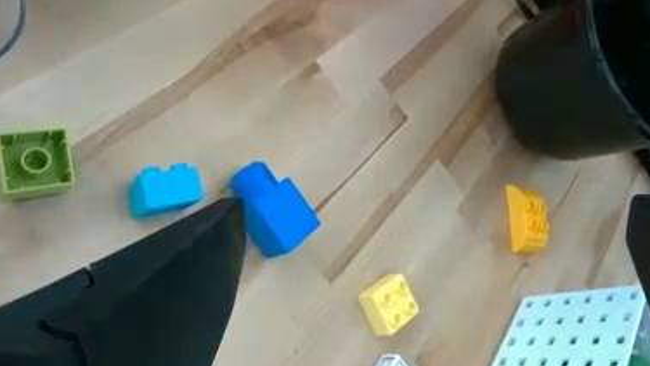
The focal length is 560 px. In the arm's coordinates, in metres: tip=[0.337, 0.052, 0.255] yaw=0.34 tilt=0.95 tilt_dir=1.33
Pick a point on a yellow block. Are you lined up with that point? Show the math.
Yellow block: at (527, 209)
Spot straight below the gripper: (115, 306)
Error right in the picture ≈ 0.336 m
Error up in the picture ≈ 0.101 m
Picture right, in the arm's axes = (cos(yaw), sin(yaw)) = (cos(0.34), sin(0.34)) = (0.943, 0.333)
Picture up, in the arm's axes = (-sin(yaw), cos(yaw)) = (-0.333, 0.943)
Move = error right * picture right + error up * picture up = 0.336 * (0.943, 0.333) + 0.101 * (-0.333, 0.943) = (0.283, 0.207) m
Target = tip + move = (0.337, 0.052) + (0.283, 0.207) = (0.620, 0.259) m
Length of the move = sqrt(0.283^2 + 0.207^2) = 0.351 m
Lined up (within 0.02 m)? 0.351 >= 0.02, so no
